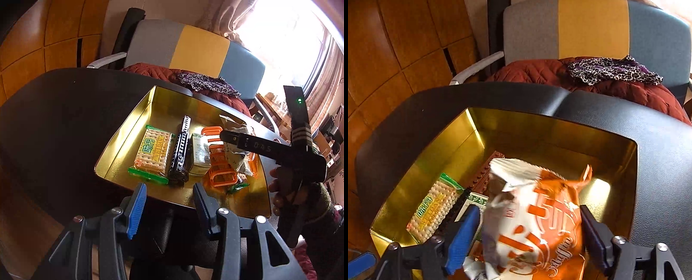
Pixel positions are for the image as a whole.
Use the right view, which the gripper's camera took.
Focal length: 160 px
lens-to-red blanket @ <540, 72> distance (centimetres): 69.4
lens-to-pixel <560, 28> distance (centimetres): 70.5
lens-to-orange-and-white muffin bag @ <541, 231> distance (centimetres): 7.3
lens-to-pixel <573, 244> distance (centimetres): 7.5
